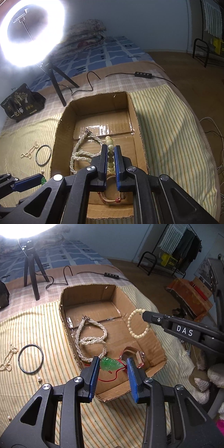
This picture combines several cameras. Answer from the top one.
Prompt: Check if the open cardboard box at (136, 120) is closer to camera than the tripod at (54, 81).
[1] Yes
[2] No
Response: [1]

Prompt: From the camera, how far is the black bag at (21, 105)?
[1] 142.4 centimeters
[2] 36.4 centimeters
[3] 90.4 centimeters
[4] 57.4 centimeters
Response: [2]

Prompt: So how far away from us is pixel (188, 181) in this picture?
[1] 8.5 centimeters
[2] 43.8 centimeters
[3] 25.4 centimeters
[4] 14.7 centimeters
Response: [4]

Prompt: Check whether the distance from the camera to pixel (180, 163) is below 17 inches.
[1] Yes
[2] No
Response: [1]

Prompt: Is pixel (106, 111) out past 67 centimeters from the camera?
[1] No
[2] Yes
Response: [1]

